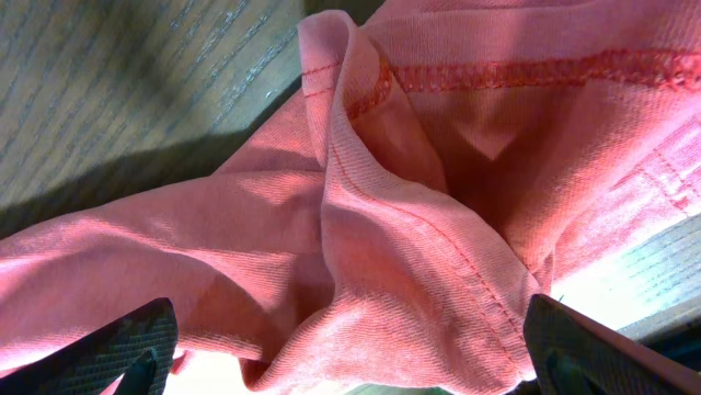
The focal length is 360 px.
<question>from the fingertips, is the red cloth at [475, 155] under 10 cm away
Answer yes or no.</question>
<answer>yes</answer>
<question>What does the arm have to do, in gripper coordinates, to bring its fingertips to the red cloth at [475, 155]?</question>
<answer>4.3 cm right; 3.4 cm up; 4.2 cm forward</answer>
